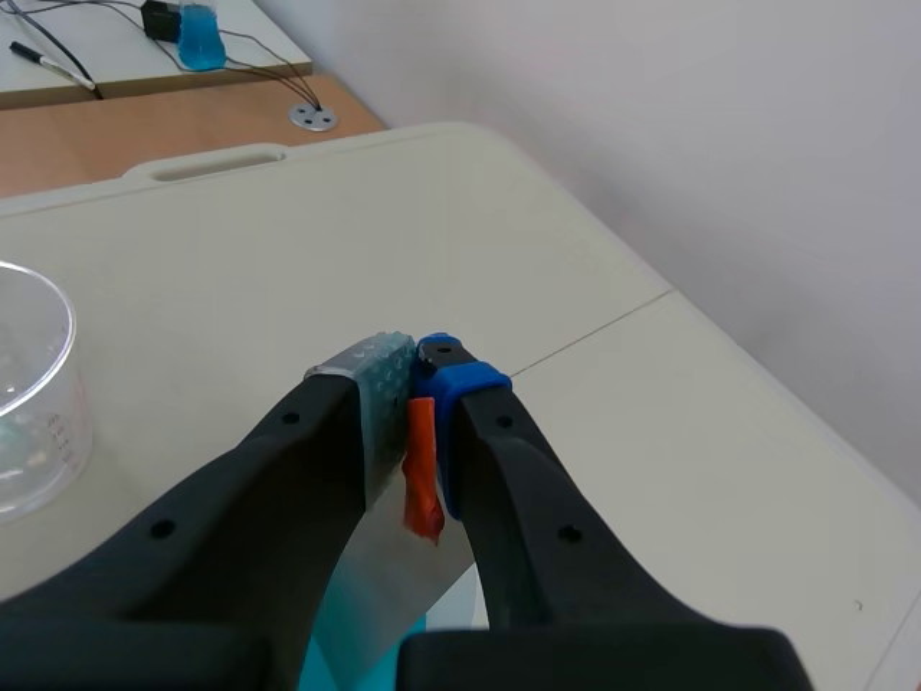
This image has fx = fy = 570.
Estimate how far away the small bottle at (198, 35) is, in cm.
81.8
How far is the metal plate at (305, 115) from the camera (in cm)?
86.1
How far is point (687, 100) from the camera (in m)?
0.540
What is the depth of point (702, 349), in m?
0.432
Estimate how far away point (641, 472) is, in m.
0.349
